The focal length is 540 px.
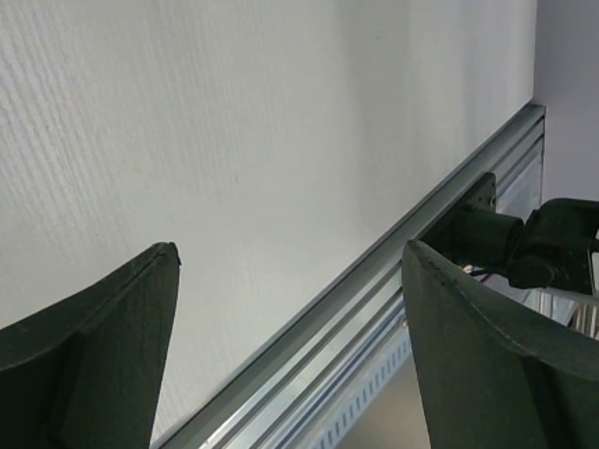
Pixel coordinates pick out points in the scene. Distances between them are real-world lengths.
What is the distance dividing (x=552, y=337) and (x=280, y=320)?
0.323 m

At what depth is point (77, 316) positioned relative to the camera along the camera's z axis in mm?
92

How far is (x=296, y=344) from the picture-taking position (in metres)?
0.425

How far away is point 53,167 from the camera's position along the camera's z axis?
23.6 centimetres

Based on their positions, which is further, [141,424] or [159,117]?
[159,117]

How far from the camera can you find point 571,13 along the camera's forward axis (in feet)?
2.319

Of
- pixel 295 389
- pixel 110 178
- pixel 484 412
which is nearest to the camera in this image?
pixel 484 412

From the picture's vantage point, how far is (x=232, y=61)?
304mm

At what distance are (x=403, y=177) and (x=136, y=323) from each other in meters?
0.414

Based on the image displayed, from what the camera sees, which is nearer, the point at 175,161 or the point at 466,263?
the point at 175,161

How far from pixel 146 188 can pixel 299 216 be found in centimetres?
13.5

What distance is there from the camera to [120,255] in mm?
276

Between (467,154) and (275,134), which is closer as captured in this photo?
(275,134)

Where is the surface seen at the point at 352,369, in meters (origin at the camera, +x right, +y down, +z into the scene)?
(0.047, 0.129, 0.498)

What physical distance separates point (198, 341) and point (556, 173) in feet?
2.288

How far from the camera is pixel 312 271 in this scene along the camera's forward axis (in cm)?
41.7

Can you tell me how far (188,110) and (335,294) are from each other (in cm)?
22.2

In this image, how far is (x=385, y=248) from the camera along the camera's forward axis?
50.4cm

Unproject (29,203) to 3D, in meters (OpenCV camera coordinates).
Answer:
(-0.117, -0.009, 0.232)

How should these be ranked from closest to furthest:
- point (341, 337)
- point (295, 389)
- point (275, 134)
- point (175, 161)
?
point (175, 161), point (275, 134), point (295, 389), point (341, 337)

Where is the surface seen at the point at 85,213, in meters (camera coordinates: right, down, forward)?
(-0.102, -0.005, 0.255)

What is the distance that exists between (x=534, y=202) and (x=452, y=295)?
0.828 m

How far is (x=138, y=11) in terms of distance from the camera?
25.0cm
